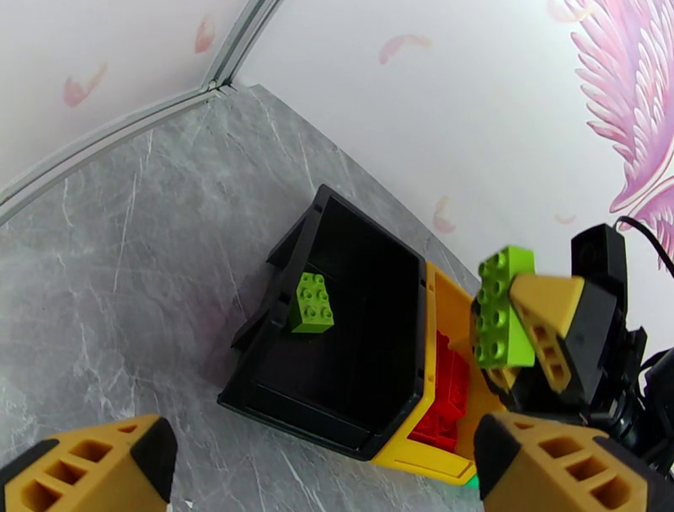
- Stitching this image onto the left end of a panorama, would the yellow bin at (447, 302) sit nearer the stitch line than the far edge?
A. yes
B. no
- A. yes
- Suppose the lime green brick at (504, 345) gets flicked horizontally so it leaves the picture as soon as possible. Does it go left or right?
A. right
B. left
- A. right
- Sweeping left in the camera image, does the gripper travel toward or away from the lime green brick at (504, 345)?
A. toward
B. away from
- B. away from
